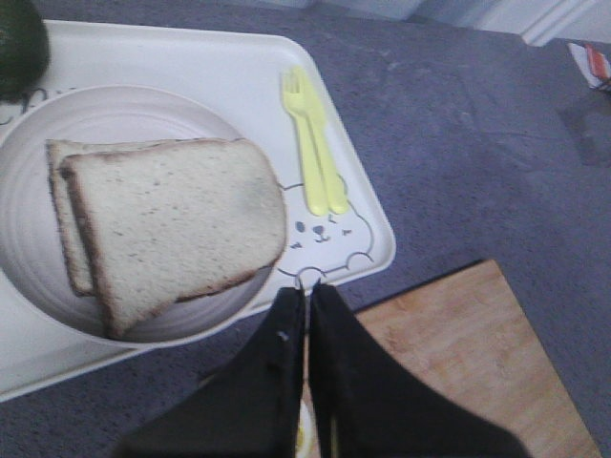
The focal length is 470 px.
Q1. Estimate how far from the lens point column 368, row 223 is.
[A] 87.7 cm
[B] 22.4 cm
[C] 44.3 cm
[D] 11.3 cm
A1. C

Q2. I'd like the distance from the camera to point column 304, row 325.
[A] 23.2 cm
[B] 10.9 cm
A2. B

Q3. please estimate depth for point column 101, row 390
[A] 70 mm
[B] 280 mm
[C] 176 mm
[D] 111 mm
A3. B

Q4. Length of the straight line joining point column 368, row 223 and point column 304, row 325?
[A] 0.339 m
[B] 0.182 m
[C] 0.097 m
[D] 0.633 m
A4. A

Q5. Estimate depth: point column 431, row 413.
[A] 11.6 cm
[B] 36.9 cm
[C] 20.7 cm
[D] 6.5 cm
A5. D

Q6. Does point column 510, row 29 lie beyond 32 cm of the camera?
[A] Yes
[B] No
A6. A

